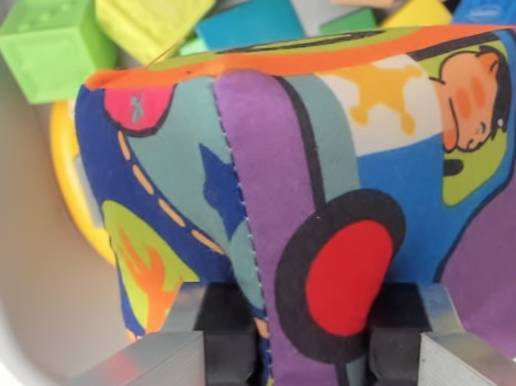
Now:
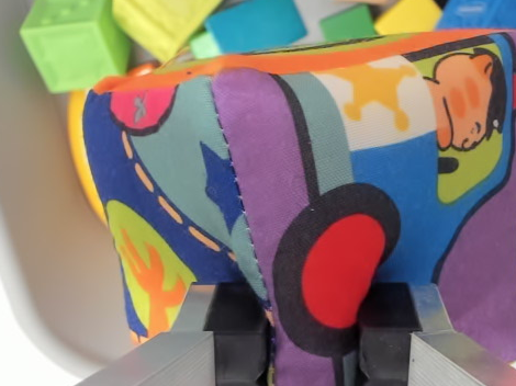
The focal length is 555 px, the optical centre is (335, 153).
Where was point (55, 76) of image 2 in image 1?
[34, 86]
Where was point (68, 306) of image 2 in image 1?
[49, 334]
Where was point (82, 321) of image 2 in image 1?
[64, 350]
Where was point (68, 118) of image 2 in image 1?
[50, 131]
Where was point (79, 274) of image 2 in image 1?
[61, 298]
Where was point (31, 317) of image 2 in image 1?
[8, 347]
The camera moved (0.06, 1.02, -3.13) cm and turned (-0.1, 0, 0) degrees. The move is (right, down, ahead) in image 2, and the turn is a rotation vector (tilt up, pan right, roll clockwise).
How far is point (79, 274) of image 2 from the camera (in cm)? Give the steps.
In image 1: (61, 298)
Lens distortion: small
Without the rotation = (61, 298) rotated by (0.1, 0, 0) degrees = (61, 297)
Disparity in y = 297 - 274 = 23 px
Pixels from centre = 297 - 153 = 144 px
Depth = (focal length · move down - pixels from centre · move ahead) / disparity = (555 · 1.02 - 144 · (-3.13)) / 23 = (566.1 - (-450.72)) / 23 = 1016.82 / 23 = 44.2 cm
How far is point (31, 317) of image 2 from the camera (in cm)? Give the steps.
In image 1: (8, 347)
Lens distortion: small
Without the rotation = (8, 347) rotated by (0.1, 0, 0) degrees = (8, 346)
Disparity in y = 346 - 317 = 29 px
Pixels from centre = 346 - 153 = 193 px
Depth = (focal length · move down - pixels from centre · move ahead) / disparity = (555 · 1.02 - 193 · (-3.13)) / 29 = (566.1 - (-604.09)) / 29 = 1170.19 / 29 = 40.4 cm
